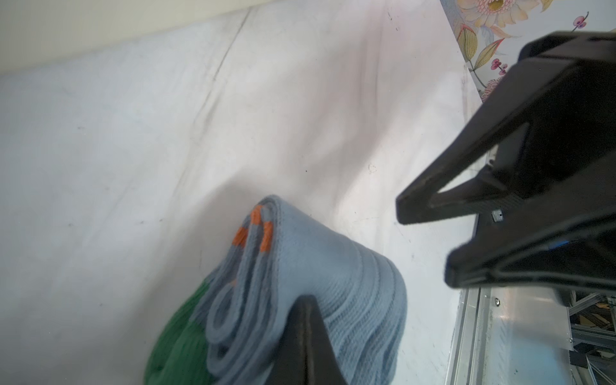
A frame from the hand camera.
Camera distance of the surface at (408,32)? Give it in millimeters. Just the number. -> 299
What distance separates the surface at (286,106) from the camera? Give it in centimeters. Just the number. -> 14.0
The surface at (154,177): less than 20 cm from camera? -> Yes
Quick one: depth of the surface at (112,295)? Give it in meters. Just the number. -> 0.077
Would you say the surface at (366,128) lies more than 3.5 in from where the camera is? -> Yes
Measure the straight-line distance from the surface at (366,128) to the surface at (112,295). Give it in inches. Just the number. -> 7.4
